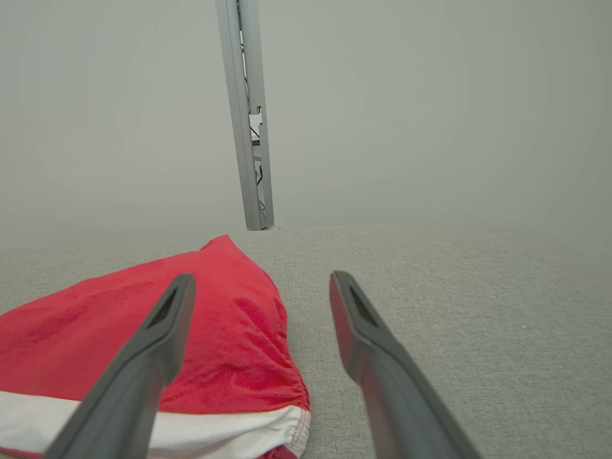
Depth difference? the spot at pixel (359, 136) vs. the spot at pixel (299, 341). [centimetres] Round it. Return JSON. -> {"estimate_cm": 42}
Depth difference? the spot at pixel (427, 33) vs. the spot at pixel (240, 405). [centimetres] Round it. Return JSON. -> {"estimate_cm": 44}
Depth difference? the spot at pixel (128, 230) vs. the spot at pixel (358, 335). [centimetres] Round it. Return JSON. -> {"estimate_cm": 64}
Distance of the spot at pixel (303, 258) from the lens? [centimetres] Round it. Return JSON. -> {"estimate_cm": 37}
